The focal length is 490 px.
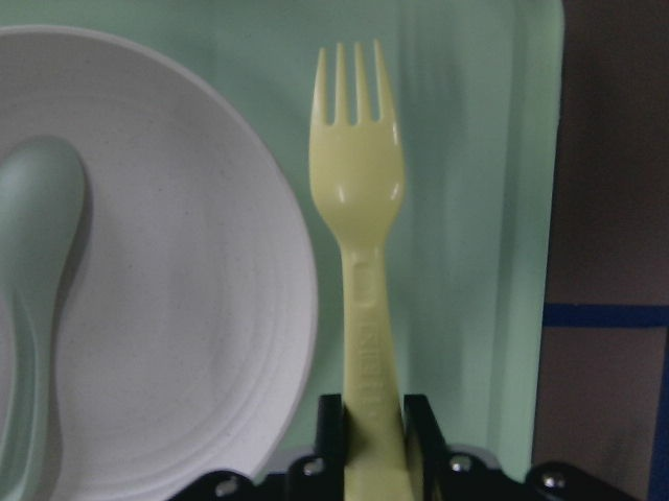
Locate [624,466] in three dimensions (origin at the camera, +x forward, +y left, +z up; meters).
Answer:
(0.206, -0.123, -0.091)

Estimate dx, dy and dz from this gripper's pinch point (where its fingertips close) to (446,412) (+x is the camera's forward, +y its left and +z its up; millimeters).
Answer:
(43, -34, -10)

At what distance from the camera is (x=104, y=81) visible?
17.9 cm

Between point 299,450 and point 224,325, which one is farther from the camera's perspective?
point 224,325

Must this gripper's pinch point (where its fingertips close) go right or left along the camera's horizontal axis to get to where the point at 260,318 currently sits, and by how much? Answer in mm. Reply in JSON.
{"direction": "left", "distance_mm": 42}

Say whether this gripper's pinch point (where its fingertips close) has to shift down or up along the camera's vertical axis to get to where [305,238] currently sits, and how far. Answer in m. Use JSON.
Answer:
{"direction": "up", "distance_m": 0.063}

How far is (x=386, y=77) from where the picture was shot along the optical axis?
0.557 ft

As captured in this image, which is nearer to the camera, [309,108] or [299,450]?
[299,450]

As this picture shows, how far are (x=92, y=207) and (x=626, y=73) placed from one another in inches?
8.51

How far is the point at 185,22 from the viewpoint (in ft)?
0.616

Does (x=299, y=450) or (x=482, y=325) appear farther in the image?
(x=482, y=325)

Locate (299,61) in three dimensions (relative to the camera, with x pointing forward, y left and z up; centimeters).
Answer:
(18.9, 1.4, 7.5)

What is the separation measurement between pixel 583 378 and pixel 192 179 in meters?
0.179

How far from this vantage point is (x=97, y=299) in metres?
0.195

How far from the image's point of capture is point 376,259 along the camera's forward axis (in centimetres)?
15.4

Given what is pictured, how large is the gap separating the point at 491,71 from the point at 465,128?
0.079ft

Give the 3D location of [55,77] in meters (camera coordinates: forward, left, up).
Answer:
(0.177, 0.103, 0.064)

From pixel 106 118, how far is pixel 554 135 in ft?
0.570

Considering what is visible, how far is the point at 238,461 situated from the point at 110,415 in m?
0.061

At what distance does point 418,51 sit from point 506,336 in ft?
0.391

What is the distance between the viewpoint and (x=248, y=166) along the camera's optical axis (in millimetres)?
177

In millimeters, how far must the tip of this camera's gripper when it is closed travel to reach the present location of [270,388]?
46

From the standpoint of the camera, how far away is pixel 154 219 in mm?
192

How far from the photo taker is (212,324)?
0.196 meters

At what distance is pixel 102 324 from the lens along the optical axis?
0.645 feet
